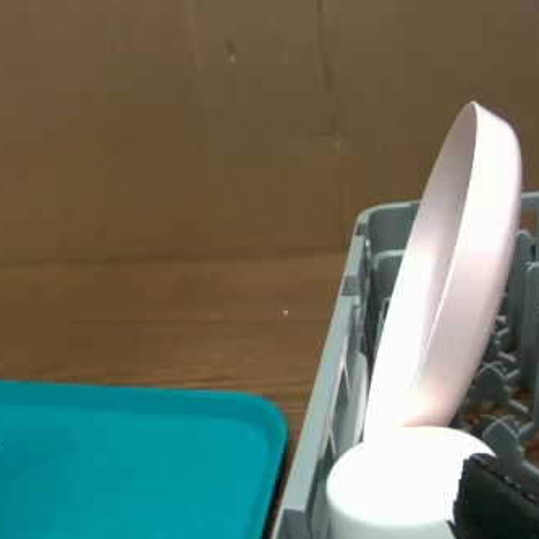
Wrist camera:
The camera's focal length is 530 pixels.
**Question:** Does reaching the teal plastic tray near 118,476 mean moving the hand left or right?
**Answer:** Left

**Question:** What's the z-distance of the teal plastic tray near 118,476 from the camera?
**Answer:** About 360 mm

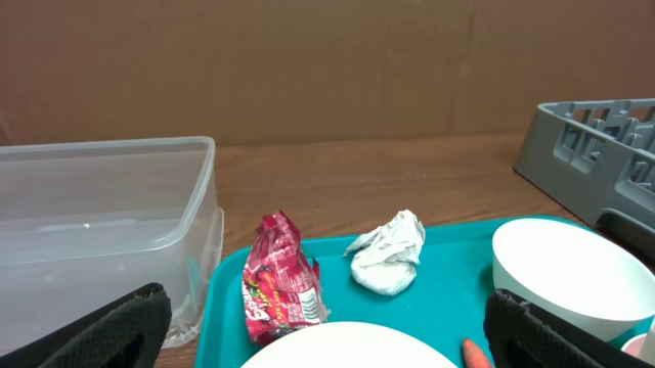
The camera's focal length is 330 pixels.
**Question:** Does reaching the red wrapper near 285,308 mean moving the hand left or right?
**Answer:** Left

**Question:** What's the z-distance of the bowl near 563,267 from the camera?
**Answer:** About 308 mm

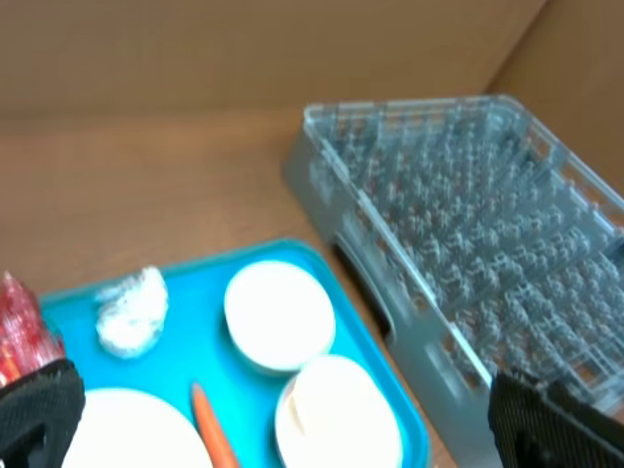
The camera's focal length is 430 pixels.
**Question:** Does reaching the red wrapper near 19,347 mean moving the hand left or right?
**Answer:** Left

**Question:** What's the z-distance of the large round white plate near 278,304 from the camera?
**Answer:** About 473 mm

